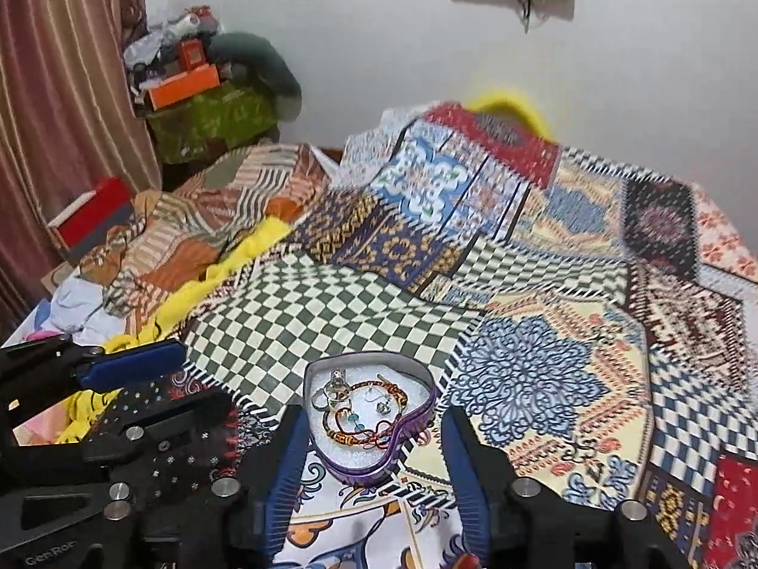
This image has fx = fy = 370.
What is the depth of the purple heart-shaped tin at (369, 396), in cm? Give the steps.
Physical span ≈ 9.9 cm
Endpoints: (360, 352), (388, 478)
Span in the image = sqrt((388 - 360)^2 + (478 - 352)^2) = 129 px
Depth = focal length * physical span / span in the image = 370 * 9.9 / 129 = 28.4 cm
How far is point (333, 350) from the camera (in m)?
0.33
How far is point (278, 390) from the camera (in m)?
0.31
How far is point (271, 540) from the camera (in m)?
0.07
